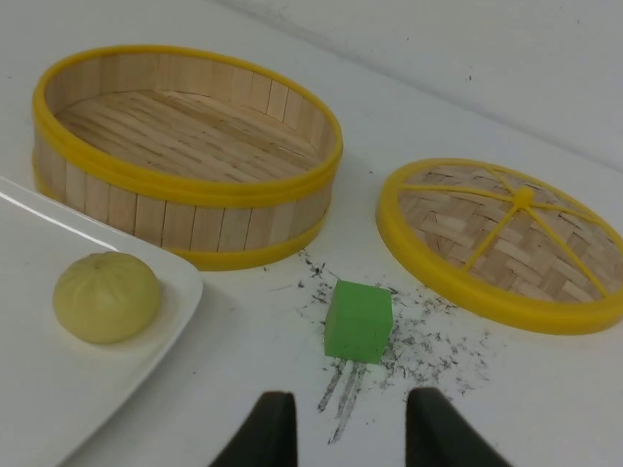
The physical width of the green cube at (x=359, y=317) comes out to 3.9 centimetres.
